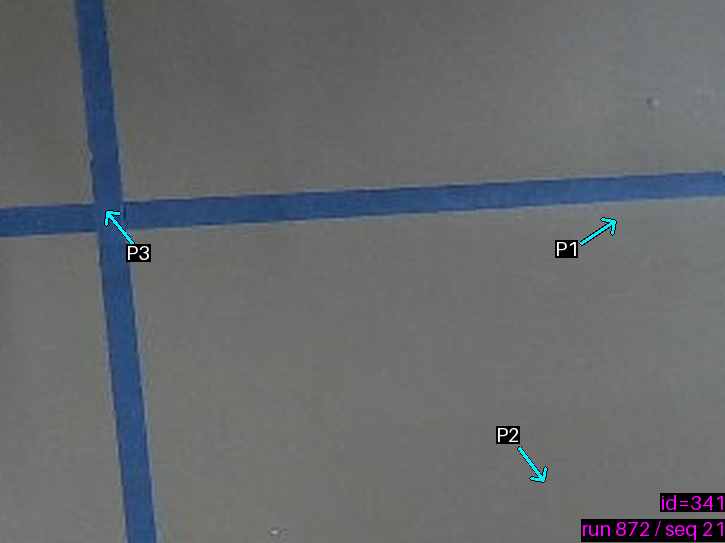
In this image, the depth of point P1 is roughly 425 millimetres.
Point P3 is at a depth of 395 millimetres.
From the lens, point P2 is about 408 millimetres away.
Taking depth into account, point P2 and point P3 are 185 millimetres apart.
